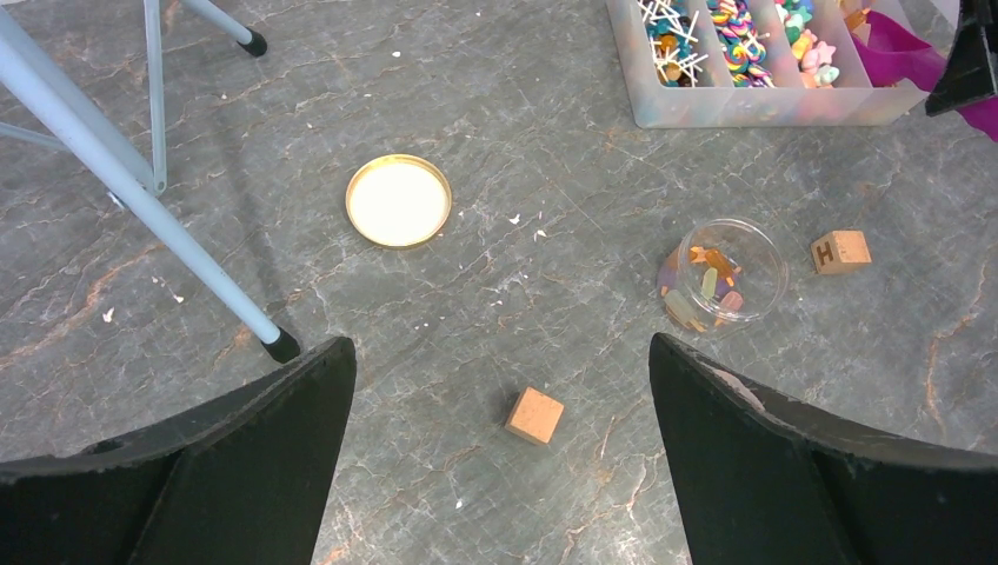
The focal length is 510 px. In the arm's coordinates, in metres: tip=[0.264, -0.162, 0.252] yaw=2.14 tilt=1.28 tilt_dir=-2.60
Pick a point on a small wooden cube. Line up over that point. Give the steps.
Small wooden cube: pixel (534, 417)
Going straight down, the gripper lands at: (468, 437)
Gap right in the picture ≈ 0.045 m
Gap up in the picture ≈ 0.011 m
Picture right, in the arm's axes = (cos(yaw), sin(yaw)) = (cos(2.14), sin(2.14)) = (-0.539, 0.842)
Picture up, in the arm's axes = (-sin(yaw), cos(yaw)) = (-0.842, -0.539)
Move = gap right × picture right + gap up × picture up = 0.045 × (-0.539, 0.842) + 0.011 × (-0.842, -0.539) = (-0.034, 0.032) m
Goal = tip + move = (0.264, -0.162) + (-0.034, 0.032) = (0.230, -0.130) m
Distance to move = √((-0.034)² + 0.032²) = 0.047 m
Lined up before moving (within 0.02 m)? 0.047 ≥ 0.02, so no
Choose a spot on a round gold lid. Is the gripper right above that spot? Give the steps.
Round gold lid: pixel (397, 188)
Going straight down, the gripper lands at: (468, 437)
Gap right in the picture ≈ -0.065 m
Gap up in the picture ≈ 0.201 m
Picture right, in the arm's axes = (cos(yaw), sin(yaw)) = (cos(2.14), sin(2.14)) = (-0.539, 0.842)
Picture up, in the arm's axes = (-sin(yaw), cos(yaw)) = (-0.842, -0.539)
Move = gap right × picture right + gap up × picture up = -0.065 × (-0.539, 0.842) + 0.201 × (-0.842, -0.539) = (-0.134, -0.163) m
Goal = tip + move = (0.264, -0.162) + (-0.134, -0.163) = (0.130, -0.325) m
Distance to move = √((-0.134)² + (-0.163)²) = 0.211 m
Lined up (within 0.02 m)? 0.211 ≥ 0.02, so no
